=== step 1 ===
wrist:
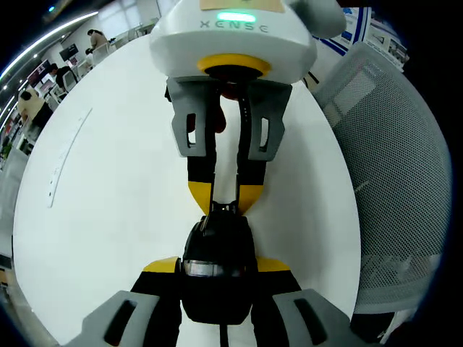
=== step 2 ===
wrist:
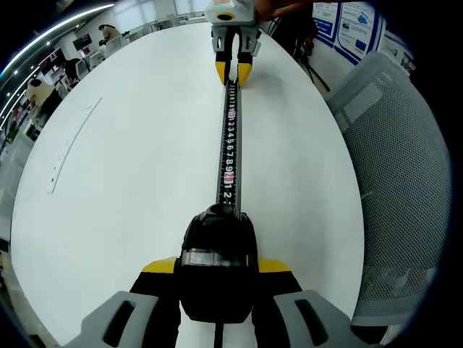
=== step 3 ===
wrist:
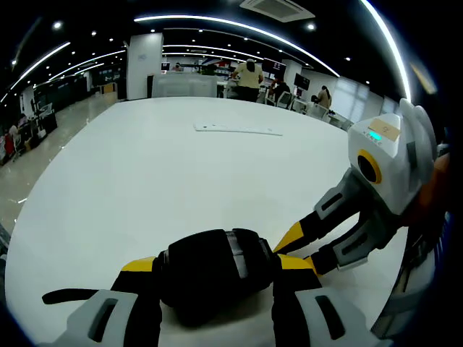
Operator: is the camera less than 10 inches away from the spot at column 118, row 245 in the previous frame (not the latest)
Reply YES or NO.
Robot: YES
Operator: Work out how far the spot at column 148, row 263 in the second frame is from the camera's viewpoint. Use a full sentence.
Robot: By my estimate, the spot at column 148, row 263 in the second frame is 5.6 inches from the camera.
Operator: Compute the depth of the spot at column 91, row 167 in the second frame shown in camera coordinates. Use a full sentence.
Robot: In camera coordinates, the spot at column 91, row 167 in the second frame shown has a depth of 7.8 inches.
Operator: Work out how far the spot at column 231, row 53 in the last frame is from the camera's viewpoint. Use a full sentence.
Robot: The depth at the spot at column 231, row 53 in the last frame is 184.8 inches.
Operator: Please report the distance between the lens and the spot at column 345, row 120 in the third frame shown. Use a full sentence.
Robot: The depth at the spot at column 345, row 120 in the third frame shown is 133.5 inches.
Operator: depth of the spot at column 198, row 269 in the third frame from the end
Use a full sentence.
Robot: The z-distance from the camera to the spot at column 198, row 269 in the third frame from the end is 2.9 inches.
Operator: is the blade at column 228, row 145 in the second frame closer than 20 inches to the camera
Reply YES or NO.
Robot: YES
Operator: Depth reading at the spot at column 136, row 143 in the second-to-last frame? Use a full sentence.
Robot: From the lens, the spot at column 136, row 143 in the second-to-last frame is about 8.2 inches away.
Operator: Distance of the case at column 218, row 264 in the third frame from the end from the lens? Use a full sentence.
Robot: Measured from the camera, the case at column 218, row 264 in the third frame from the end is 2.9 inches away.
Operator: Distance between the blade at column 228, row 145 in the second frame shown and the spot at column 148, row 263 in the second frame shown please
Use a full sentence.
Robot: The 3D distance between the blade at column 228, row 145 in the second frame shown and the spot at column 148, row 263 in the second frame shown comes to 6.9 inches.
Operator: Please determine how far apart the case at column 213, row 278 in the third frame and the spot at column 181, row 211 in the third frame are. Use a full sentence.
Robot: The vector from the case at column 213, row 278 in the third frame to the spot at column 181, row 211 in the third frame has a length of 5.4 inches.
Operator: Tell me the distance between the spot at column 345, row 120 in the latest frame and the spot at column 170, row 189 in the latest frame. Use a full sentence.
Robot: Taking depth into account, the spot at column 345, row 120 in the latest frame and the spot at column 170, row 189 in the latest frame are 217.2 inches apart.
